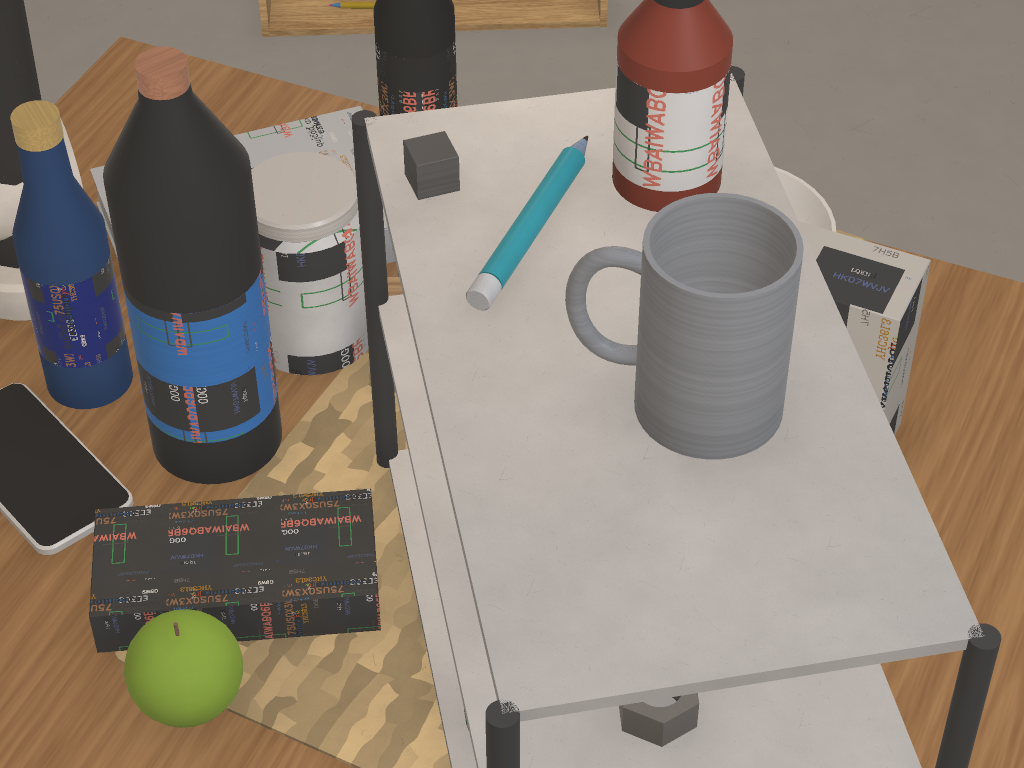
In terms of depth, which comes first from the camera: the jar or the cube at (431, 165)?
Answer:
cube
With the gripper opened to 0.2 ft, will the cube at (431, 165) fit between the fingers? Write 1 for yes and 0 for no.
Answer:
1
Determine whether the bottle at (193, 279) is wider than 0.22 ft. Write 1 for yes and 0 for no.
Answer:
1
